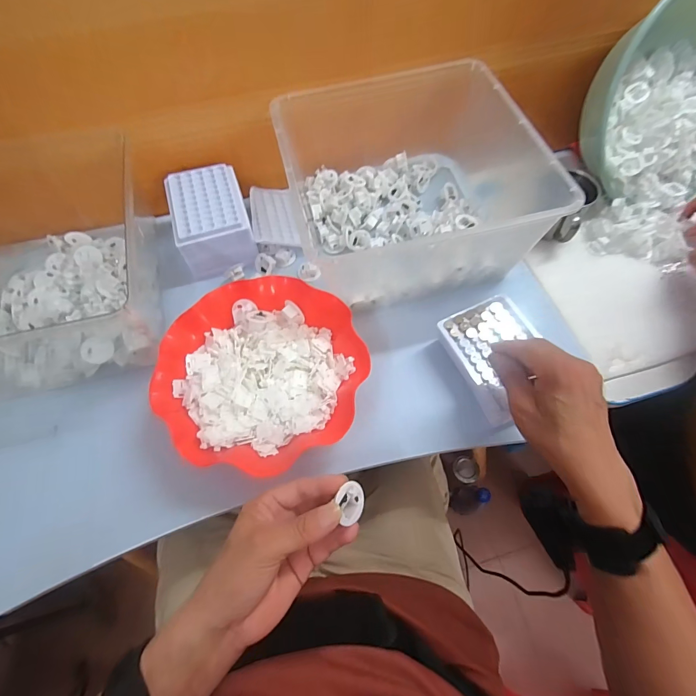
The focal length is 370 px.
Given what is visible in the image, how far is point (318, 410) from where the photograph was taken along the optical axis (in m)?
0.393

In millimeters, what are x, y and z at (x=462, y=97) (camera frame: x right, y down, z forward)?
(167, -364, 532)

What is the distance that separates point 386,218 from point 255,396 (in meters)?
0.325

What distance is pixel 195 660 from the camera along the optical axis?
256 mm

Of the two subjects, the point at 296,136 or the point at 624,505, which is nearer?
the point at 624,505

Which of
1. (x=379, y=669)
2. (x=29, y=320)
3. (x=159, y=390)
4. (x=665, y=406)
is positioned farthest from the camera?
(x=665, y=406)

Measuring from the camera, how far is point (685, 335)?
0.525 metres

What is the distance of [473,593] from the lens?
93.3 cm

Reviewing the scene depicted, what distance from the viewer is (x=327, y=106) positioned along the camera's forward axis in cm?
51.6

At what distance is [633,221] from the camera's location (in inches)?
22.67

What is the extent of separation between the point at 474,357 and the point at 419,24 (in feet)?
1.443

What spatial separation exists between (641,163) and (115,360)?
0.782 metres

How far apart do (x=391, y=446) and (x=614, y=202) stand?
53.0 cm

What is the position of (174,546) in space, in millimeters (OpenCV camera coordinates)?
(-240, 274, 506)

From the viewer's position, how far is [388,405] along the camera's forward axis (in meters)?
0.433

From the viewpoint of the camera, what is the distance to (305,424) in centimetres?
38.2

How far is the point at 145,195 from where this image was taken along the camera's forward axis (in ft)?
1.737

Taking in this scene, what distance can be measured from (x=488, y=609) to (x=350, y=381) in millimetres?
875

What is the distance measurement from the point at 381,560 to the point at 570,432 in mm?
290

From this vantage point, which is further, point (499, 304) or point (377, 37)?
point (377, 37)

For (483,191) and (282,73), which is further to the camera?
(483,191)

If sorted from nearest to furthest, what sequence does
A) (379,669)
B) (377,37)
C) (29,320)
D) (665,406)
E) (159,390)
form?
1. (379,669)
2. (159,390)
3. (29,320)
4. (377,37)
5. (665,406)

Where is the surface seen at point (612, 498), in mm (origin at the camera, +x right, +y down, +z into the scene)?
(205, 116, 284)
